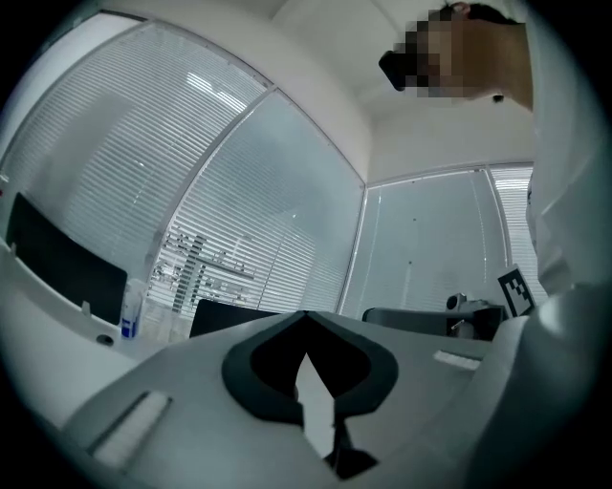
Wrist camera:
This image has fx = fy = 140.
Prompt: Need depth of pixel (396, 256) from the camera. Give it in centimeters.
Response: Close to 100.7 centimeters.

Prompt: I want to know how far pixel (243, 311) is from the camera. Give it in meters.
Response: Looks like 0.605 meters.

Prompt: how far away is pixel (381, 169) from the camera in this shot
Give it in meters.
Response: 1.404 meters, roughly.

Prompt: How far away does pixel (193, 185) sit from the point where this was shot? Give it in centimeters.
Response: It's 49.5 centimeters away.

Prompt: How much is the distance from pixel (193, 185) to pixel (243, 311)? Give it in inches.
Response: They're about 23.8 inches apart.

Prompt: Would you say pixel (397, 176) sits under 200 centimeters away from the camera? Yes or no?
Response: yes

